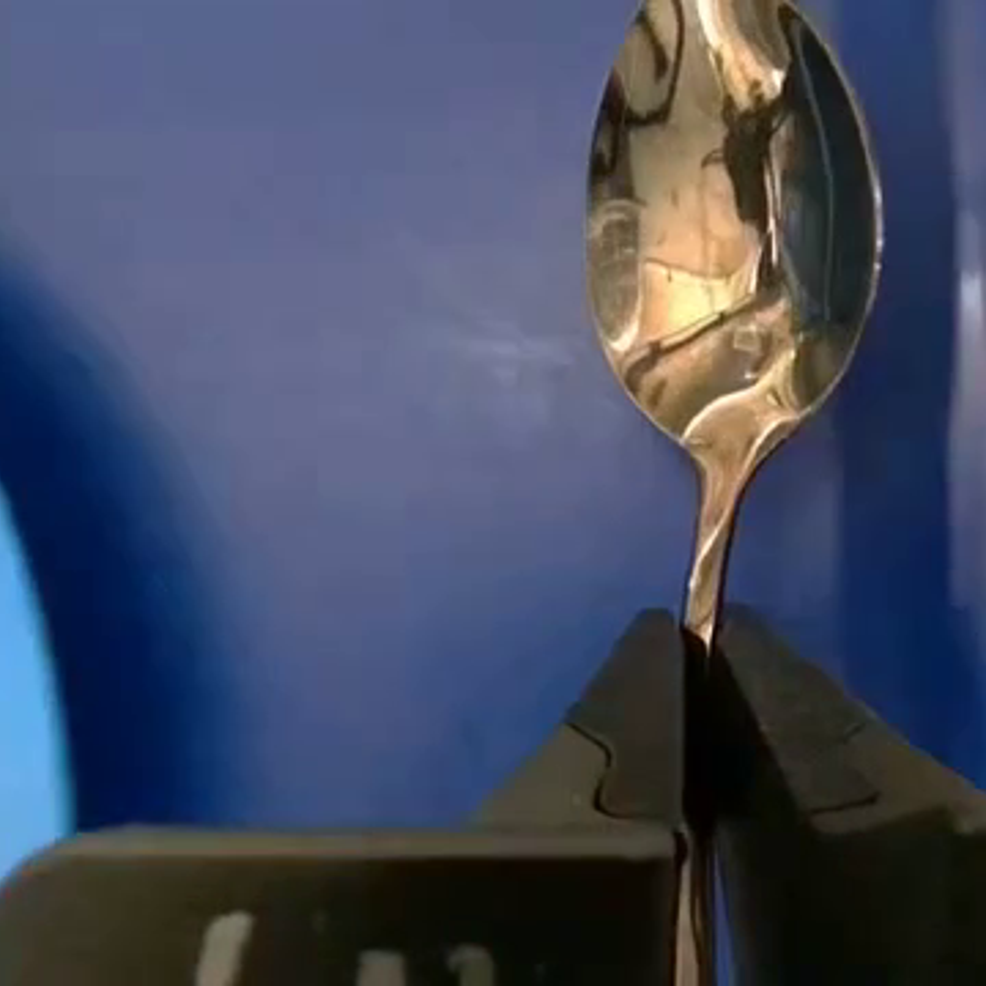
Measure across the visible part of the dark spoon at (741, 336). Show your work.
Real span ≈ 2.9 cm
Edge pixels: (598, 336), (858, 336)
Span in the image = 858 - 598 = 260 px
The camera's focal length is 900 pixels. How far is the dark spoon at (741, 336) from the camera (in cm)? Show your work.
Depth = focal length · real span / span in the image = 900 · 2.9 / 260 = 10.0 cm
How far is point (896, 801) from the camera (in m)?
0.062
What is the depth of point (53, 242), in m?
0.158
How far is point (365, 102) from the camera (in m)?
0.144
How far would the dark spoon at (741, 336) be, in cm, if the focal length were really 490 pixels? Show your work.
Depth = focal length · real span / span in the image = 490 · 2.9 / 260 = 5.5 cm
